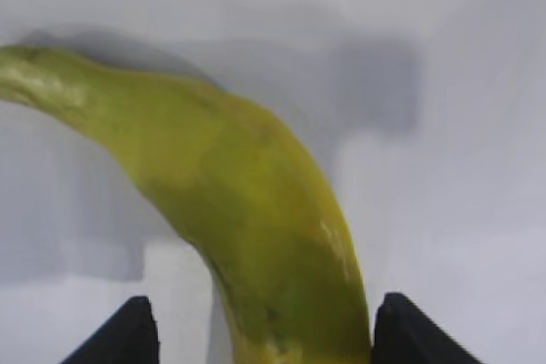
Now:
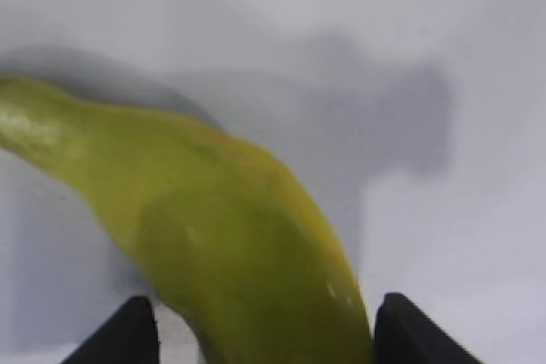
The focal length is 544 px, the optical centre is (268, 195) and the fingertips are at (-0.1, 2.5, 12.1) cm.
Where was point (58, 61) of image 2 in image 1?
[83, 37]
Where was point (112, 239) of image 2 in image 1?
[136, 186]
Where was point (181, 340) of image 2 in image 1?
[197, 267]
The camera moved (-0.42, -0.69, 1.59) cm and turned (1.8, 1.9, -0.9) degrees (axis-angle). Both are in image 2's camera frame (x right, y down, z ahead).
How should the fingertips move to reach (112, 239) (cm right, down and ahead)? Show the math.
In image 1: (136, 186)
Lens distortion: small
With the camera's turn undone = (136, 186) rotated by (-1.8, -1.9, 0.9) degrees = (117, 201)
Shift in y = 201 - 239 = -38 px
Pixels from centre = 201 - 195 = 6 px
Depth = (focal length * move down - pixels from centre * move ahead) / shift = (544 * (-0.69) - 6 * 1.59) / (-38) = (-375.36 - 9.54) / (-38) = -384.9 / (-38) = 10.1 cm
Right of the camera = (x - centre x) * depth / focal length = (112 - 268) * 10.1 / 544 = -2.9 cm
Down from the camera = (y - centre y) * depth / focal length = (239 - 195) * 10.1 / 544 = 0.8 cm
From the fingertips = (right, down, depth) - fingertips = (-2.9, 0.8, 10.1) - (-0.1, 2.5, 12.1) = (-2.8, -1.7, -2.0) cm
Between the fingers? no
